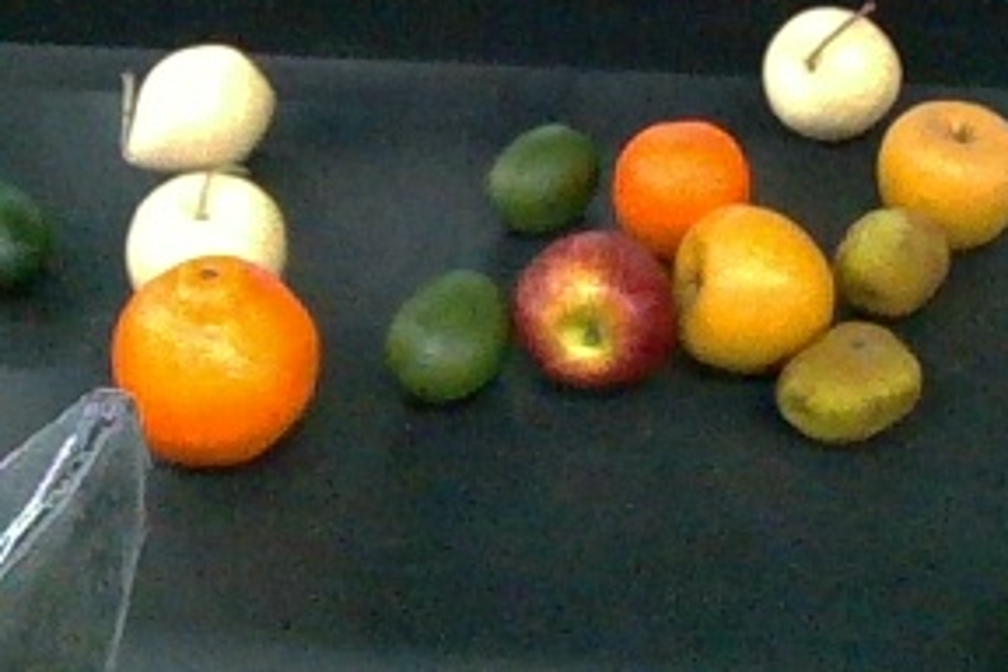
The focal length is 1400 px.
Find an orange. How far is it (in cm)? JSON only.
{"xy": [750, 274], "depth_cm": 70.9}
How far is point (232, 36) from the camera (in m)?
1.058
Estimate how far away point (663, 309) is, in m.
0.717
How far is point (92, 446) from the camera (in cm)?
9.1
